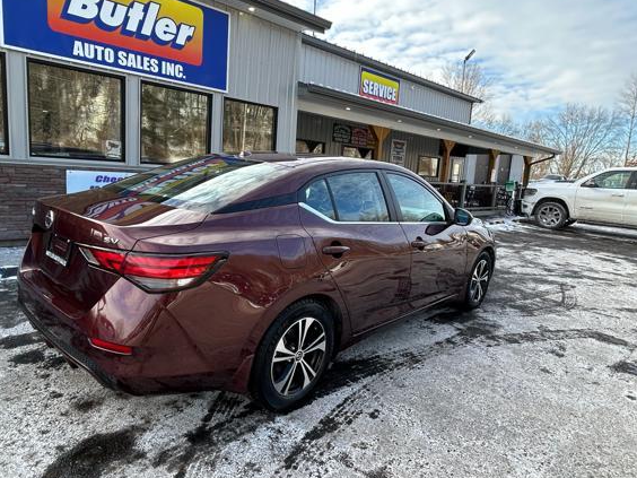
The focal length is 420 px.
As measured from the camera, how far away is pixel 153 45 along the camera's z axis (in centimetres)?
688

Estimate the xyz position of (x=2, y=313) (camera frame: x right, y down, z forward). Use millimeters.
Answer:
(-2796, 659, 3595)

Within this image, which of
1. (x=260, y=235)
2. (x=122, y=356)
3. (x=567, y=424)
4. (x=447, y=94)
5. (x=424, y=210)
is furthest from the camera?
(x=447, y=94)

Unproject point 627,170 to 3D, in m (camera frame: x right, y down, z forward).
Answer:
(8.04, -1.80, 11.12)

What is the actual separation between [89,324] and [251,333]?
773 millimetres

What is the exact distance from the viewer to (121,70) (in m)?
6.59

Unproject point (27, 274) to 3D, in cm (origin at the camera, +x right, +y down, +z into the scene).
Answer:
(-177, 21, 247)

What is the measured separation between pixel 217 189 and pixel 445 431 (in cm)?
196

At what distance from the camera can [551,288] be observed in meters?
5.78

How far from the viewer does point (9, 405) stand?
236 centimetres

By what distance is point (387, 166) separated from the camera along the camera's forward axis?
3.39 m

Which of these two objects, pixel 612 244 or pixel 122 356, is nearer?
pixel 122 356

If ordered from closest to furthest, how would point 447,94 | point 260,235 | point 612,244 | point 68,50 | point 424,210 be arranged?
1. point 260,235
2. point 424,210
3. point 68,50
4. point 612,244
5. point 447,94

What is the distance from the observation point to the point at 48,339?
223cm

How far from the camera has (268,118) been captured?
8.91 meters

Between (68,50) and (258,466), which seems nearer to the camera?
(258,466)

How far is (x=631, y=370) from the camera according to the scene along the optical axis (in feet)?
11.4

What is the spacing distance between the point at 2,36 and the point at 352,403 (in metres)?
6.42

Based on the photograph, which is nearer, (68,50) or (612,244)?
(68,50)

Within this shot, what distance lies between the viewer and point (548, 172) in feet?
160

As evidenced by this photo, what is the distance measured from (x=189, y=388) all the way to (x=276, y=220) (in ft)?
3.22

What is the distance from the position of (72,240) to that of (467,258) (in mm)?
3401

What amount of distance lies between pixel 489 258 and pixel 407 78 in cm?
1237
